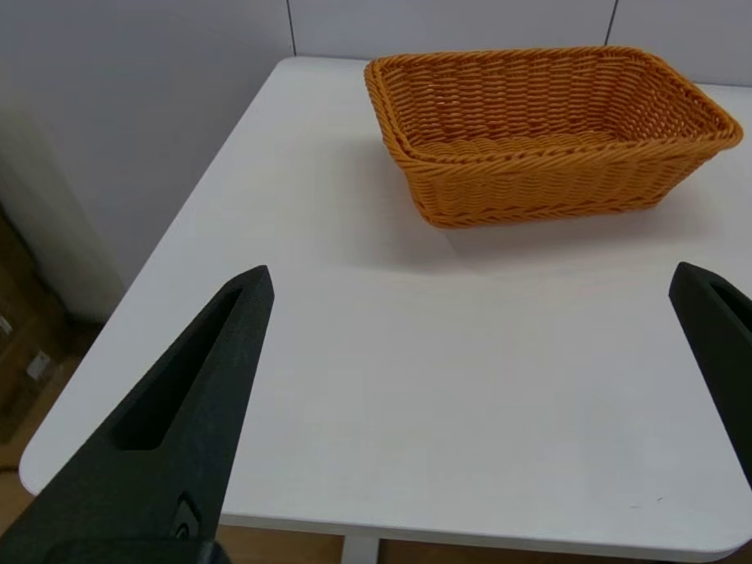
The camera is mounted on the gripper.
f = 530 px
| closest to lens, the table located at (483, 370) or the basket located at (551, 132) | table |
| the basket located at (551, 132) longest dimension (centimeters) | 30 |
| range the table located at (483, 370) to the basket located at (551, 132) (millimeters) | 333 |
